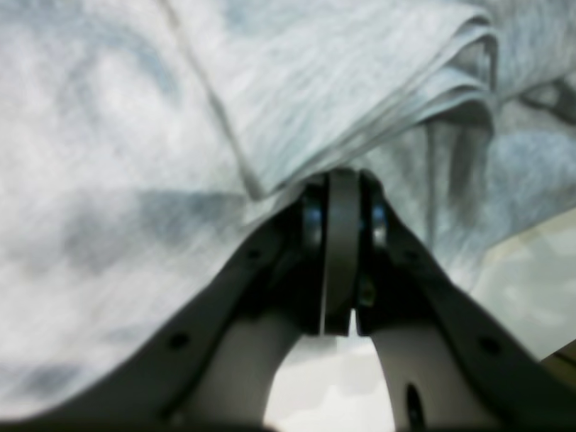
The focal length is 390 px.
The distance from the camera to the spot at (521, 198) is 14 centimeters.
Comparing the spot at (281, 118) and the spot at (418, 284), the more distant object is the spot at (281, 118).
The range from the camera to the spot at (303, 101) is 11 centimeters.
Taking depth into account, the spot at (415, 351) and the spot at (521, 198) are 10 centimeters apart.
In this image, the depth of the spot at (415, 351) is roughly 7 centimeters.
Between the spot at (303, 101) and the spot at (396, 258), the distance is 5 centimeters.
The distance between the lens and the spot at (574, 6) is 11 centimeters.
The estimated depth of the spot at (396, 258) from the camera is 8 centimeters.
